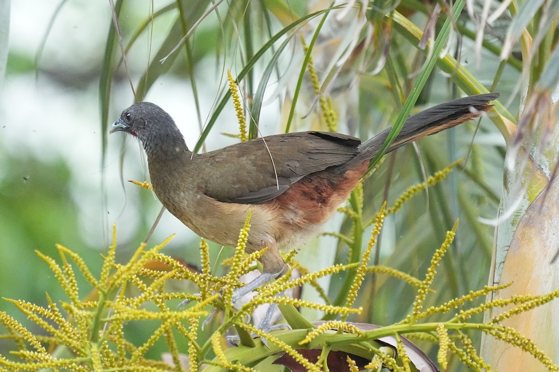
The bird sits one hundred eighteen centimetres from the camera.
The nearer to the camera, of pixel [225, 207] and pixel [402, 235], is pixel [225, 207].
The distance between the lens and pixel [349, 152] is one hundred twenty-one centimetres.
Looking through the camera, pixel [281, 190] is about one hundred seventeen centimetres away.
